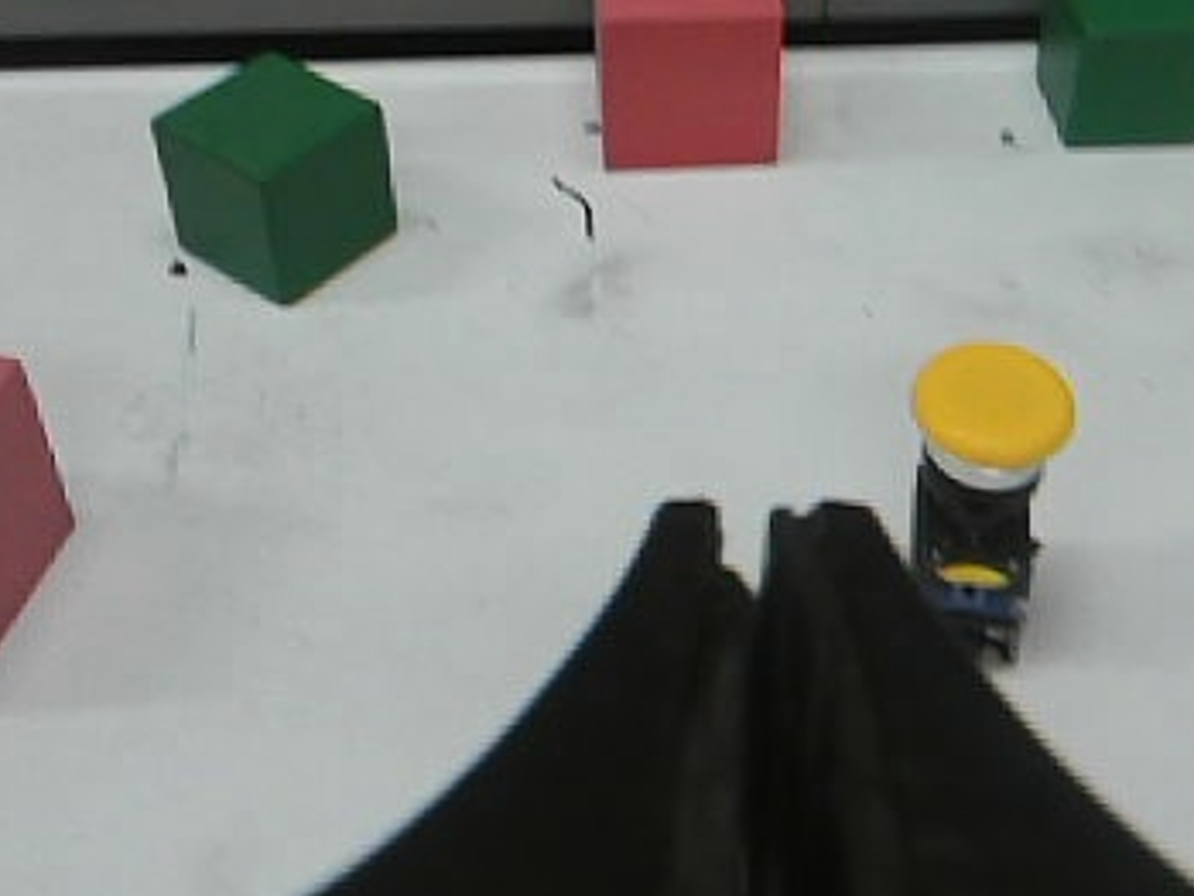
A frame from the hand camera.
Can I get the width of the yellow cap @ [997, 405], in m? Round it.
0.04 metres

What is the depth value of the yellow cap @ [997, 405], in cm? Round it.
38 centimetres

